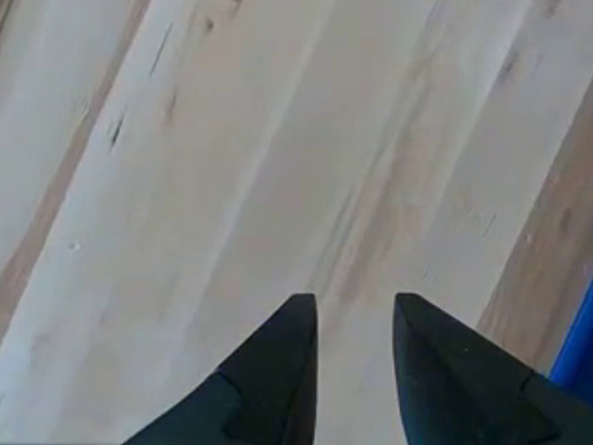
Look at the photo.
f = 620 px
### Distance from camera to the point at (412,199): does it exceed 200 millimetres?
Yep

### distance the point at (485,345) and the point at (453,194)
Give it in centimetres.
Around 24.1 centimetres

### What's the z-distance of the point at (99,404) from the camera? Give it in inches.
Around 13.0 inches

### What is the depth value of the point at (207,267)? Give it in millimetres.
Around 325 millimetres

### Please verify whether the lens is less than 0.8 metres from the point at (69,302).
Yep

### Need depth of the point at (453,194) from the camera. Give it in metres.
Around 0.316 metres

